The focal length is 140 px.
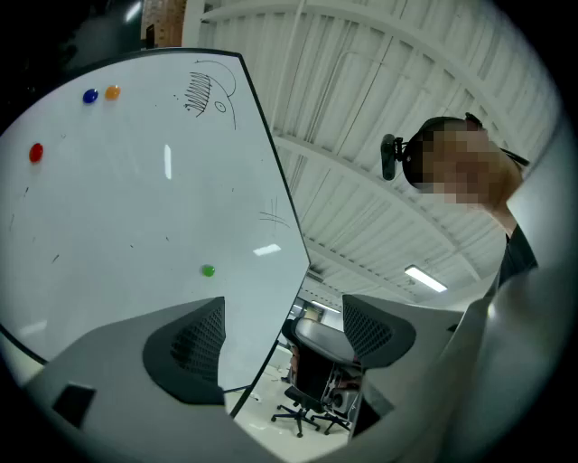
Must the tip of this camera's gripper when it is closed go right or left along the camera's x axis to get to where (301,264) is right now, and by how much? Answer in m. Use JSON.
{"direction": "right", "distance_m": 0.075}

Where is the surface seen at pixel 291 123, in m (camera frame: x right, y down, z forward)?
(0.030, -1.339, 1.432)

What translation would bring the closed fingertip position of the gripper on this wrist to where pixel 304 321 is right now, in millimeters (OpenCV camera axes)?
(11, 54, 35)

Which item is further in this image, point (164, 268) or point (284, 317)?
point (284, 317)

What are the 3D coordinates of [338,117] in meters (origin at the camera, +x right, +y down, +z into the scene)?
(0.540, -1.252, 1.186)

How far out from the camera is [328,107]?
1.147 metres

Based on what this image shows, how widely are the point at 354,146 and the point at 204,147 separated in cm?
163.7

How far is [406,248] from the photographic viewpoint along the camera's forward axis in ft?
6.319

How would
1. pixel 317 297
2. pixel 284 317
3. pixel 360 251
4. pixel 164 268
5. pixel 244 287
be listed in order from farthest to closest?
pixel 317 297 → pixel 360 251 → pixel 284 317 → pixel 244 287 → pixel 164 268

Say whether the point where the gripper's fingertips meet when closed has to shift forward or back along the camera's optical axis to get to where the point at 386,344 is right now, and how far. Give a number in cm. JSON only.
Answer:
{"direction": "back", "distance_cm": 6.9}

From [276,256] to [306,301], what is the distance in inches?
206.76

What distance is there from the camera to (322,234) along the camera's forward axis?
104.88 inches

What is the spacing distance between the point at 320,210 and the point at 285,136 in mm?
1256

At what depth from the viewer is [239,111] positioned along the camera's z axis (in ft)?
1.118

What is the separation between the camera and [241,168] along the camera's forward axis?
1.293 feet

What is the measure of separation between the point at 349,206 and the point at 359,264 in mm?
1557

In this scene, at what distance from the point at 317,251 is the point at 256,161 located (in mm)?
2631

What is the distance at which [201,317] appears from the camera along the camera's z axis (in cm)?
5.4

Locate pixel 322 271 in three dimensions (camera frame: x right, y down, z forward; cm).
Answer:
(92.4, 109.7, 355.8)

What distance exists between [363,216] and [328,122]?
1405mm

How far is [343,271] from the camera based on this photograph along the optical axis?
3.124m

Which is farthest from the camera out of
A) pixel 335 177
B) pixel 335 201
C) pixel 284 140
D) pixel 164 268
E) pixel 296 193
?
pixel 296 193

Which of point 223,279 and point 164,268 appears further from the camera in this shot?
point 223,279

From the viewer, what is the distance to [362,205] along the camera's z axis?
6.003ft

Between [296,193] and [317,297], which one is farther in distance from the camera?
[317,297]

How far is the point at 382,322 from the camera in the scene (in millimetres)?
47

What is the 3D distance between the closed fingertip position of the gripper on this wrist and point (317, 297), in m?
5.498
